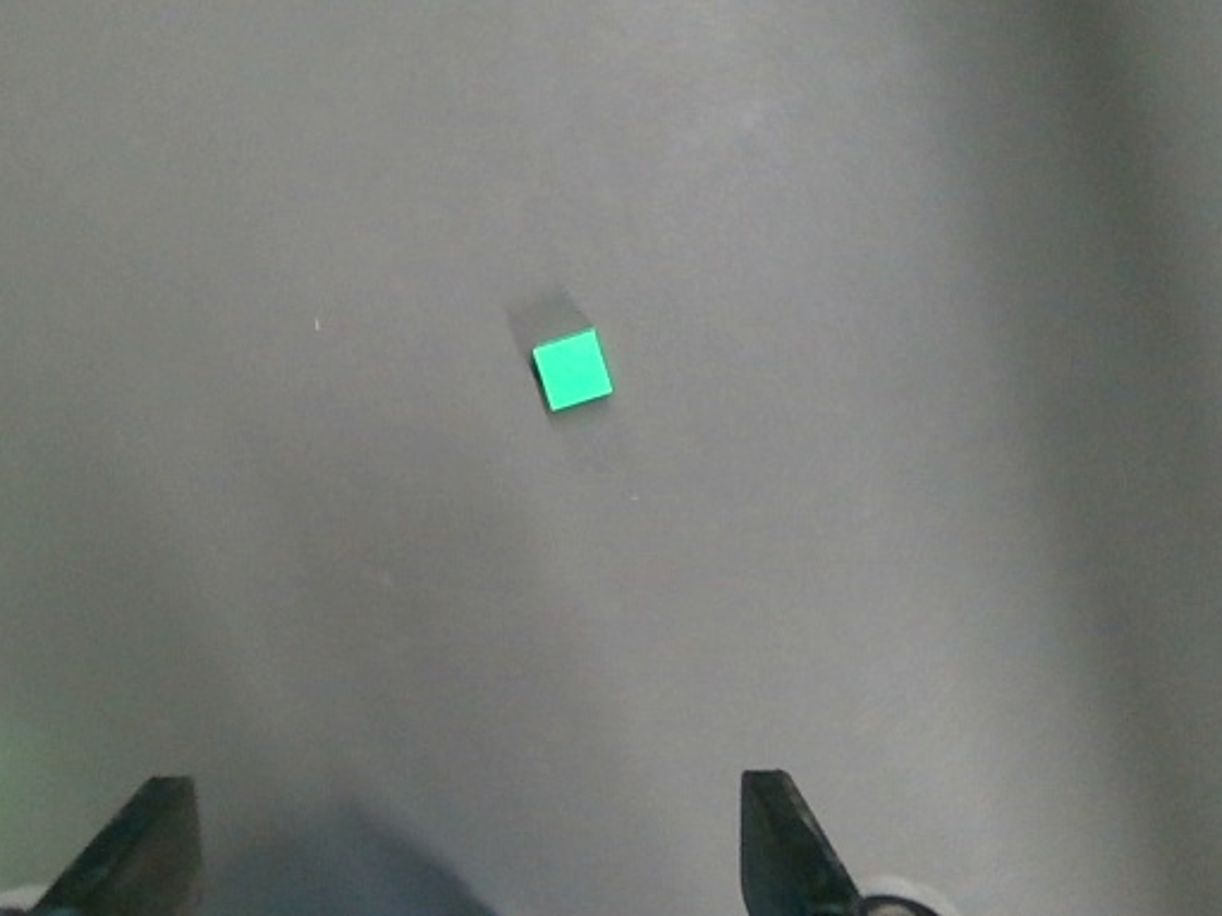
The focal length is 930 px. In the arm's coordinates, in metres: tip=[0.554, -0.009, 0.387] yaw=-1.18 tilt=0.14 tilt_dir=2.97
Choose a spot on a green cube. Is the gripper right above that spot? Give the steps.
Green cube: pixel (567, 364)
Spot straight below the gripper: (564, 452)
Offset right in the picture ≈ 0.003 m
Offset up in the picture ≈ 0.053 m
Picture right, in the arm's axes = (cos(yaw), sin(yaw)) = (cos(-1.18), sin(-1.18)) = (0.381, -0.925)
Picture up, in the arm's axes = (-sin(yaw), cos(yaw)) = (0.925, 0.381)
Move = offset right × picture right + offset up × picture up = 0.003 × (0.381, -0.925) + 0.053 × (0.925, 0.381) = (0.050, 0.017) m
Goal = tip + move = (0.554, -0.009) + (0.050, 0.017) = (0.604, 0.008) m
Length of the move = √(0.050² + 0.017²) = 0.053 m
Lined up (within 0.02 m)? 0.053 ≥ 0.02, so no
